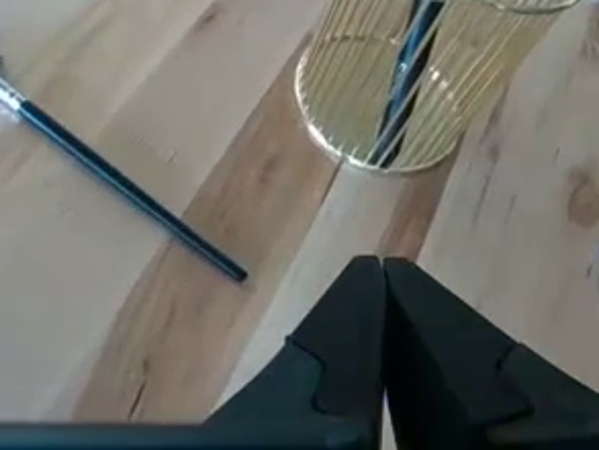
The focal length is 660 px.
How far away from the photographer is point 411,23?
0.693 feet

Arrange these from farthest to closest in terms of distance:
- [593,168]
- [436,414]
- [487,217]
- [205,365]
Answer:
[593,168] → [487,217] → [205,365] → [436,414]

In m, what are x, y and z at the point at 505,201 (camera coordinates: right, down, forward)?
(0.092, -0.011, 0.292)

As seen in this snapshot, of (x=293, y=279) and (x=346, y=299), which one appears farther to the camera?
(x=293, y=279)

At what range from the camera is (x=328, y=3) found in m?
0.321

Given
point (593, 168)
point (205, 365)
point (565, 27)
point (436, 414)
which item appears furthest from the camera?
point (565, 27)

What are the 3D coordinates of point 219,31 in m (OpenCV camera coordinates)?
(-0.036, -0.087, 0.294)

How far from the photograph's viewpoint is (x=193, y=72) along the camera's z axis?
27.9 centimetres

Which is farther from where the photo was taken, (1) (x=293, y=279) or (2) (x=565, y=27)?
(2) (x=565, y=27)

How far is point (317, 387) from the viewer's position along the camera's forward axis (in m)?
0.065

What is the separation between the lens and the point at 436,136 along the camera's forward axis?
0.888 feet

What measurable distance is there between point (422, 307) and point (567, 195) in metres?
0.245

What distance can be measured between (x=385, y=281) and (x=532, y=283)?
0.656ft

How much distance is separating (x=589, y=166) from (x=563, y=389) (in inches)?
11.07

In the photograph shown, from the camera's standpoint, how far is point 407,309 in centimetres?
8.6

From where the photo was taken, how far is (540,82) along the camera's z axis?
33.5 cm

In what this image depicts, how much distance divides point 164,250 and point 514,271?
143 millimetres

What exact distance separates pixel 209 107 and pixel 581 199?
0.176m

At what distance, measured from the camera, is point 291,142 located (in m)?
0.276

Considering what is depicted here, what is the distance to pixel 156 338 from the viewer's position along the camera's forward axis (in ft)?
0.739

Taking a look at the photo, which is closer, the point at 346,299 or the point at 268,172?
the point at 346,299

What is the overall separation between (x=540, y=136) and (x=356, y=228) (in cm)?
11.8

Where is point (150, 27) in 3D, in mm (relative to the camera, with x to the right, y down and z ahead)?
(-64, -85, 284)
